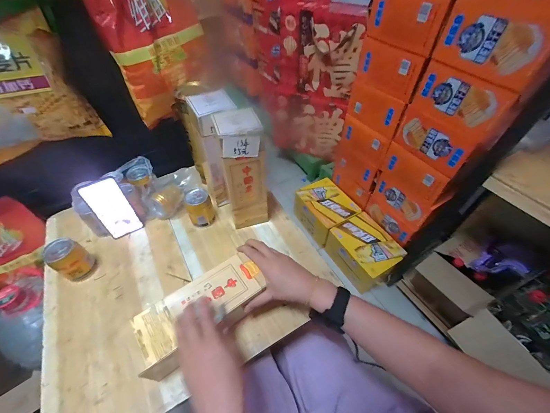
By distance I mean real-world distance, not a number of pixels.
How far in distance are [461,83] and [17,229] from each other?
1.281 meters

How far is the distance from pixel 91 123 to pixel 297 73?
923mm

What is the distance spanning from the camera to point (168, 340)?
416 millimetres

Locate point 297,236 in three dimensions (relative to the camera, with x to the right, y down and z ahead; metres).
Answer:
(0.059, 0.079, 0.656)

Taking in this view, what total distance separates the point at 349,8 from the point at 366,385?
137.0 centimetres

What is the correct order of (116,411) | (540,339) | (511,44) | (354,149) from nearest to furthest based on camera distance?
1. (116,411)
2. (511,44)
3. (540,339)
4. (354,149)

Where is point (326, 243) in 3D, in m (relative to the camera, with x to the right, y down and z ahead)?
(0.246, 0.177, 1.195)

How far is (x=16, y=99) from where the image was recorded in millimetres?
512

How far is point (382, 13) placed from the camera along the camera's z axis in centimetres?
73.3

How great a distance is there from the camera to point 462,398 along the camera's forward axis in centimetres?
32.9

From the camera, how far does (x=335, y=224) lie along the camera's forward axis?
1.134 metres

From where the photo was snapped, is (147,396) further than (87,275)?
No

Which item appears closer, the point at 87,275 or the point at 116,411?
the point at 116,411

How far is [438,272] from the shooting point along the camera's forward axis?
80.2 cm

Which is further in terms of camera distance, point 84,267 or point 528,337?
point 528,337

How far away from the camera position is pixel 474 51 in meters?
0.588

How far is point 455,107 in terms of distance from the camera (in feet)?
2.245

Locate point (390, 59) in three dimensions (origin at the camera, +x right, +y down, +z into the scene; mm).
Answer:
(359, -457, 782)

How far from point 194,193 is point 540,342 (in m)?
0.988

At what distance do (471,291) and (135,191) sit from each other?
101.4cm

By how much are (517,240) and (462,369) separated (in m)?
0.652

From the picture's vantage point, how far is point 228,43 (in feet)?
5.989

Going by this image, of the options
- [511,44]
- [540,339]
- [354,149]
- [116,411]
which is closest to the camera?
[116,411]
